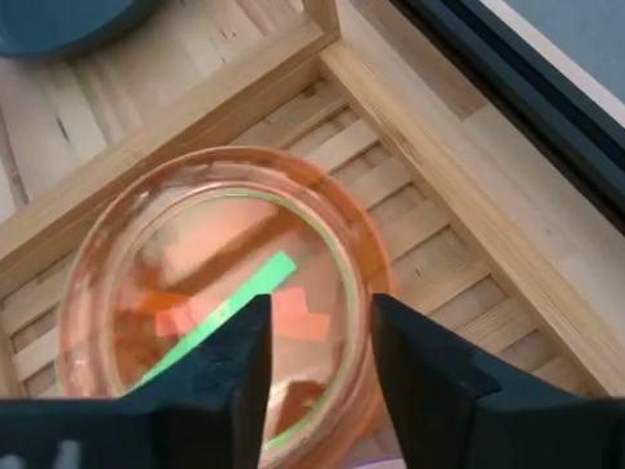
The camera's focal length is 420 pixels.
What depth does the camera see the small translucent orange plastic plate seen at column 222, row 302 at?
Answer:
20.0 cm
Range to the spot at pixel column 586, row 80?
Answer:
19.7 cm
From the camera's point of view, how much farther is the spot at pixel column 91, row 334 than the spot at pixel column 419, row 416?
Answer:
12.8 cm
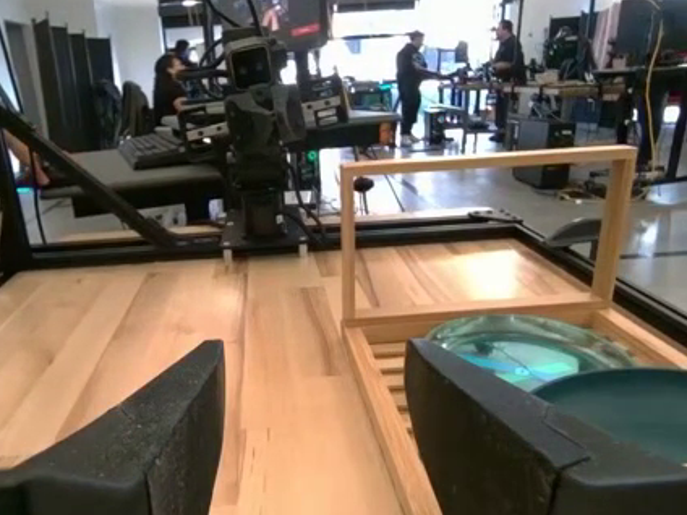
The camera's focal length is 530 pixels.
What depth does the camera see the spot at pixel column 475, row 117 at?
Answer:
538.5 cm
Range to the spot at pixel column 674, row 172?
Answer:
470.7 cm
From the camera's point of view, how much farther is the spot at pixel column 375, row 295 than the spot at pixel column 537, row 497?
Answer:
54.5 cm
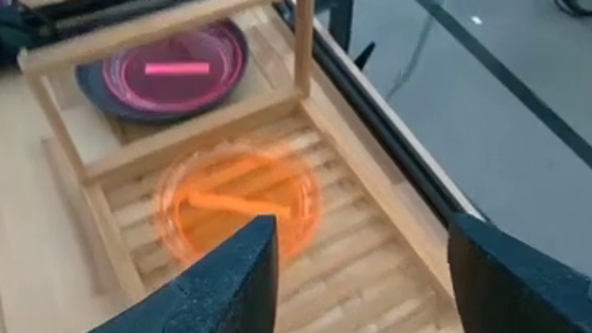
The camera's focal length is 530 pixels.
What depth does the camera see the small translucent orange plate seen at column 236, row 199 at?
Answer:
52.8 cm
Range to the spot at pixel column 16, row 78?
Answer:
62.3 cm
